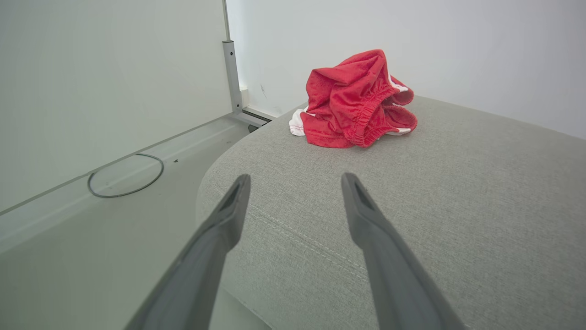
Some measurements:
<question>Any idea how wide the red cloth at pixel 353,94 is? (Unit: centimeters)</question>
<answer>16</answer>
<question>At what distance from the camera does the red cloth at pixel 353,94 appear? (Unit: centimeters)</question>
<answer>28</answer>
